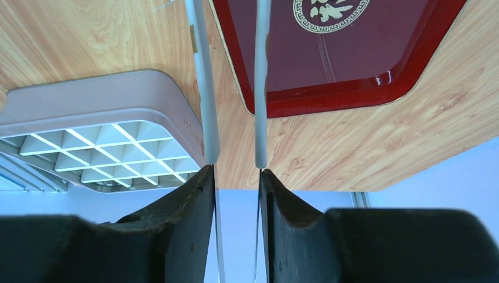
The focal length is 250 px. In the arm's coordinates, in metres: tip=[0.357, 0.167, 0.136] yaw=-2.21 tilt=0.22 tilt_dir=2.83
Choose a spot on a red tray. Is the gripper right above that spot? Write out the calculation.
Red tray: pixel (352, 47)
Spot straight below the gripper: (229, 35)
Gap right in the image ~ 0.107 m
Gap up in the image ~ -0.019 m
Image right, in the arm's axes = (cos(yaw), sin(yaw)) = (cos(-2.21), sin(-2.21)) = (-0.597, -0.803)
Image up, in the arm's axes = (-sin(yaw), cos(yaw)) = (0.803, -0.597)
Move = gap right * image right + gap up * image up = 0.107 * (-0.597, -0.803) + (-0.019) * (0.803, -0.597) = (-0.079, -0.075) m
New position = tip + move = (0.357, 0.167) + (-0.079, -0.075) = (0.278, 0.092) m
Distance to move = sqrt((-0.079)**2 + (-0.075)**2) = 0.109 m
Lined up (within 0.02 m)? 0.109 >= 0.02, so no
